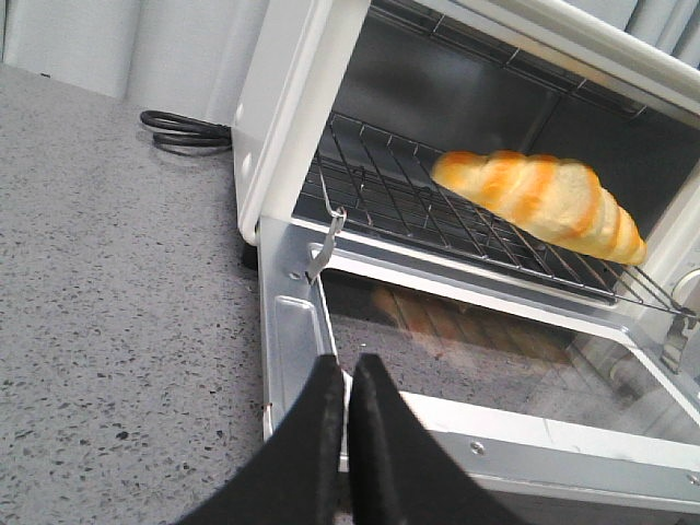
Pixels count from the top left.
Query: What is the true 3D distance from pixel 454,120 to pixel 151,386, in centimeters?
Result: 43.5 cm
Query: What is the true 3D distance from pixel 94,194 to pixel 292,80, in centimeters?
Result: 16.5 cm
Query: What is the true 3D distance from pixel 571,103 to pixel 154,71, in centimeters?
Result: 42.3 cm
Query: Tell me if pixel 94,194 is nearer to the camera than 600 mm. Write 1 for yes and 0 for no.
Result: 1
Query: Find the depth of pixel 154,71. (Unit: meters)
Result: 0.545 m
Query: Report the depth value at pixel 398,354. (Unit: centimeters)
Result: 30.7 cm
